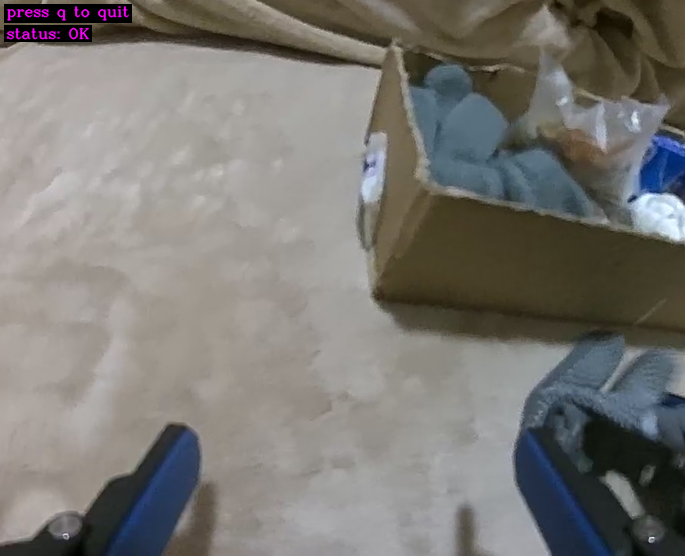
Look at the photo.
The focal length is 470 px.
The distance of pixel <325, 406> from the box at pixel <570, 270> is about 111mm.
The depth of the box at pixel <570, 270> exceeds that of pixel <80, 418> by 27mm.
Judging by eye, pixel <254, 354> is 172mm from the camera.
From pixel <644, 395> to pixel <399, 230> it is 125mm.
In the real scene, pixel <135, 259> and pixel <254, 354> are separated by 74mm, point to point.
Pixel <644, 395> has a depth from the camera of 161mm.
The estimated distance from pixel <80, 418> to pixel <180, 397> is 41mm.
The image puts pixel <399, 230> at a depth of 168mm.
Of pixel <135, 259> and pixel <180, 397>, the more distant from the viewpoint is pixel <135, 259>.
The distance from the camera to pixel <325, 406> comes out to 164mm.
